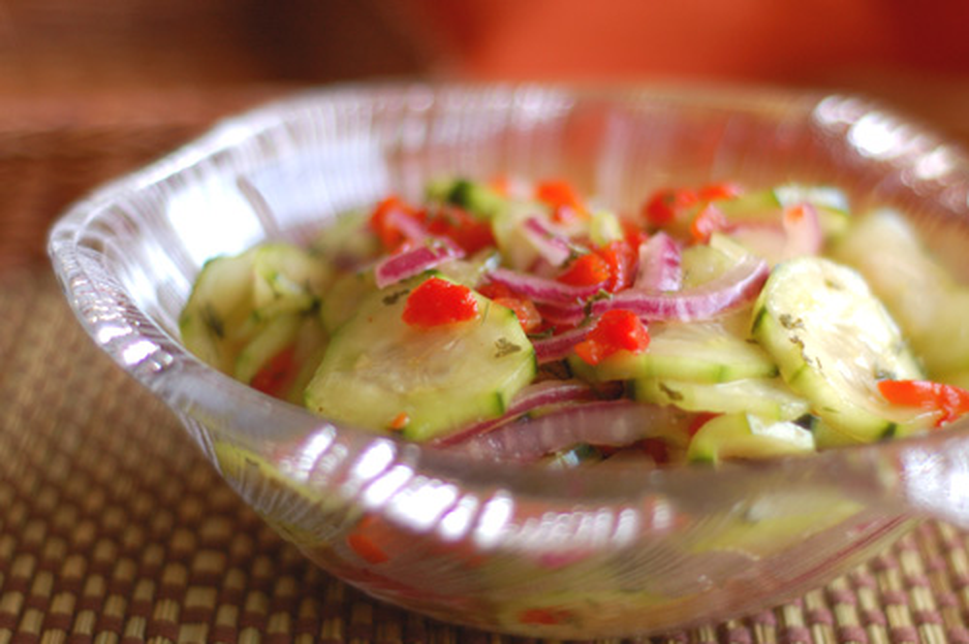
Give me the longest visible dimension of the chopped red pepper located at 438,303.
approximately 1.3 cm
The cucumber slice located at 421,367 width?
approximately 4.0 cm
